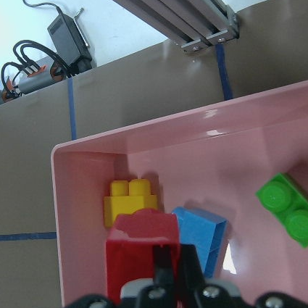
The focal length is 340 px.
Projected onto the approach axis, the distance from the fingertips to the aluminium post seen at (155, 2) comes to 15.4 cm.
